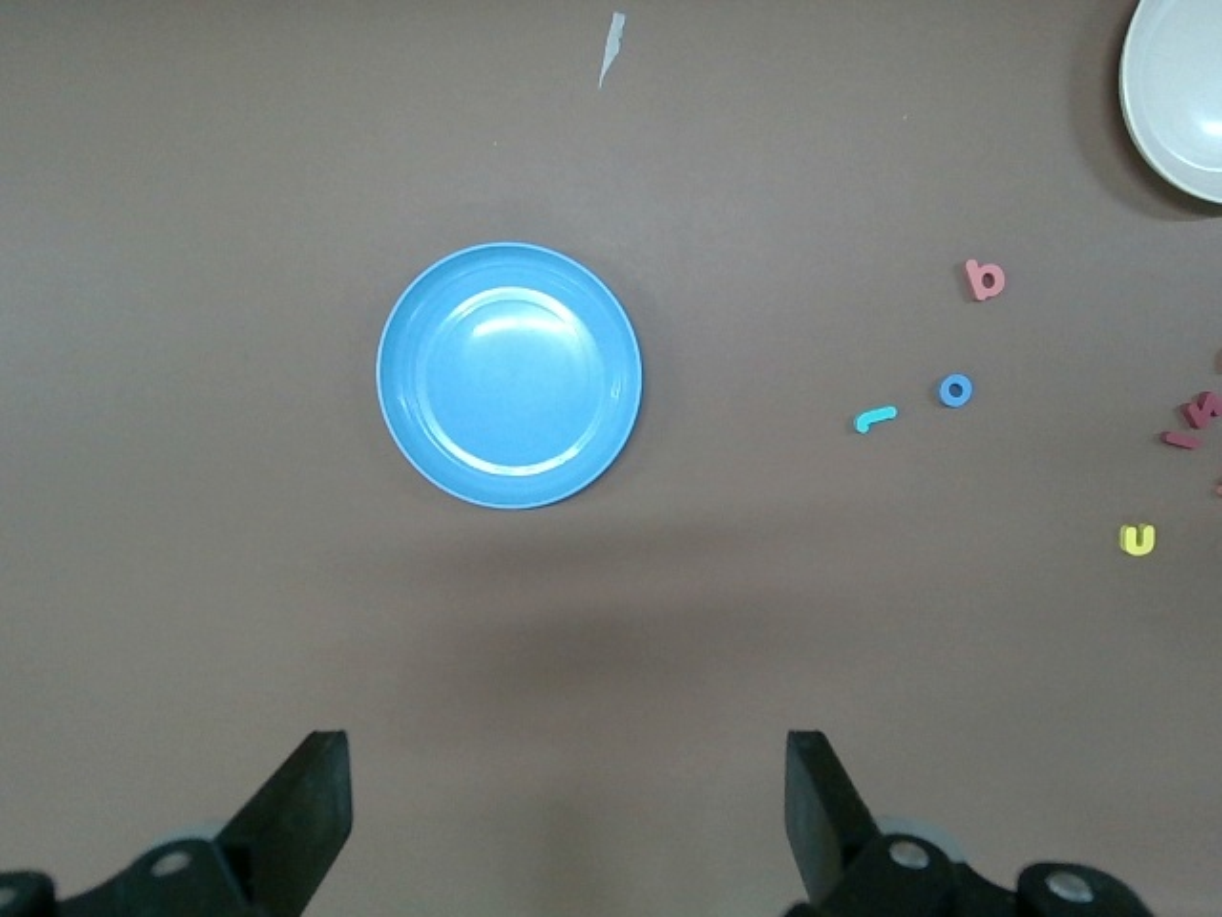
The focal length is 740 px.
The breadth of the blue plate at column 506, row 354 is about one hundred ninety-seven millimetres.
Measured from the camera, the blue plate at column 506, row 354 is five hundred sixty-eight millimetres away.
